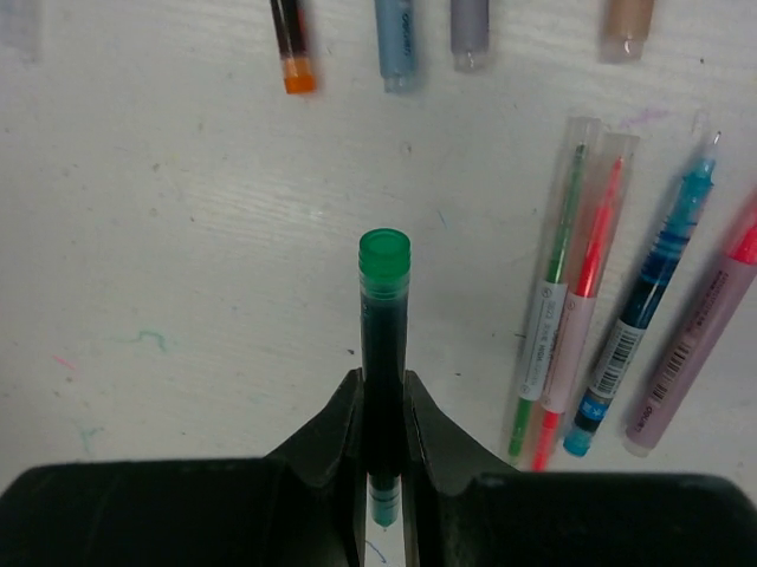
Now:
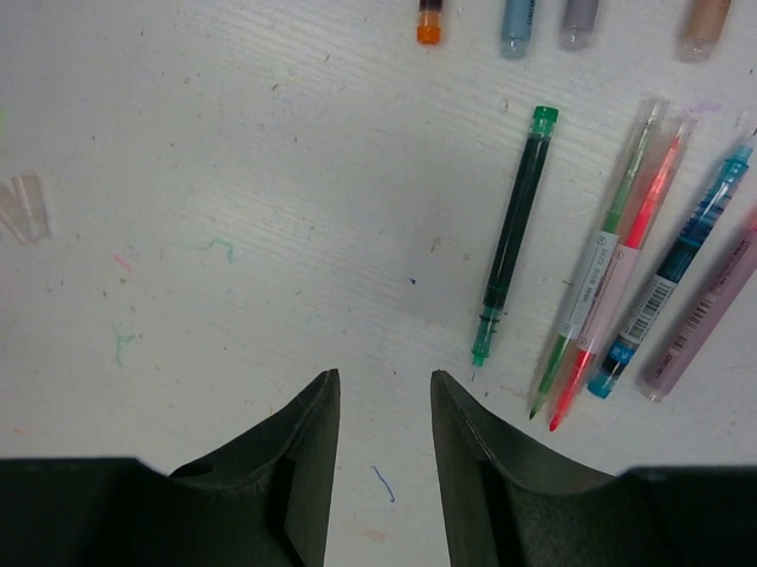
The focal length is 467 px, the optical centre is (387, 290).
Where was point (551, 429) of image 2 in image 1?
hidden
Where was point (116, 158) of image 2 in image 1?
[25, 262]
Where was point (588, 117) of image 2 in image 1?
[507, 148]
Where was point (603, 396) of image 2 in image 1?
[581, 454]
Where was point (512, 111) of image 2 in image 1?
[417, 154]
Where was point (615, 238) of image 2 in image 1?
[563, 287]
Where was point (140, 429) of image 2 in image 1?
hidden
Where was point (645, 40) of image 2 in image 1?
[559, 45]
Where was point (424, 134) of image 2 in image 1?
[324, 194]
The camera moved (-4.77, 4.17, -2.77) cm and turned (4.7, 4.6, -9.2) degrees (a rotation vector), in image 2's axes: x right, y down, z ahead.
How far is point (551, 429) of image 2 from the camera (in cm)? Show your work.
In image 1: hidden, so can't triangulate
Depth by eye ≈ 22.0 cm
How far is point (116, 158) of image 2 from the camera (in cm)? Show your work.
In image 1: (25, 262)
Lens distortion: small
Corrected for the turn = (25, 262) rotated by (-4.7, -4.6, 9.2) degrees = (-29, 235)
Parallax in x = -29 - 116 = -145 px
Pixels from centre = -29 - 387 = -416 px
Depth = (focal length × move right - pixels from centre × move ahead) / parallax = (467 × (-4.77) - (-416) × (-2.77)) / (-145) = (-2227.59 - 1152.32) / (-145) = -3379.91 / (-145) = 23.3 cm
